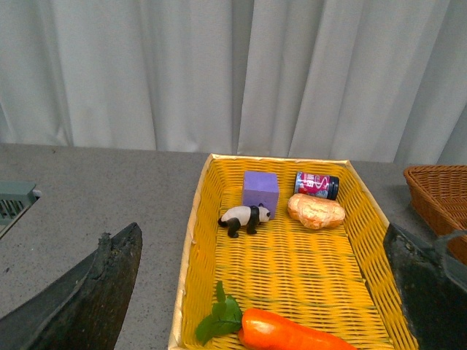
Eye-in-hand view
**Question:** Gripper-frame vertical error to the yellow tray basket near column 190, row 233 (cm)? Answer in JSON. Positive means up.
**Answer:** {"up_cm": -19.3}

**Question:** lateral delta fingertips to the yellow tray basket near column 190, row 233
I need it in cm. Answer in JSON. Use signs: + is right.
**Answer:** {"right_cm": -6.7}

**Question:** How far forward must the end effector still travel before its fingertips come level with the yellow tray basket near column 190, row 233 (cm)? Answer in JSON.
**Answer:** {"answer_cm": 22.4}

